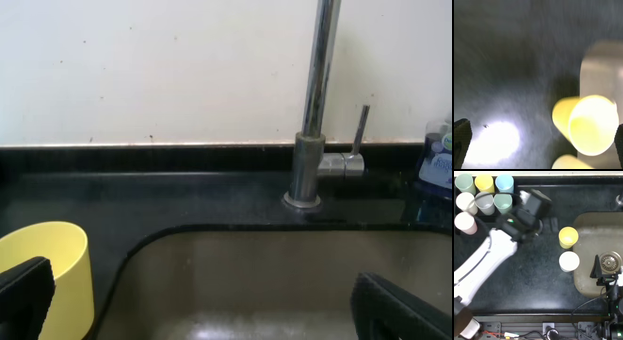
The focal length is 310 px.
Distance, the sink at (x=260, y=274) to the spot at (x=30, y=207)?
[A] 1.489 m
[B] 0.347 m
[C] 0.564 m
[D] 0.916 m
B
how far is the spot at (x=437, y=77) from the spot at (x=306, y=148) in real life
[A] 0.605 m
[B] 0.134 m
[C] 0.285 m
C
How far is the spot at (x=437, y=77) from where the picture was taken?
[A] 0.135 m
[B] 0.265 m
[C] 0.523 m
C
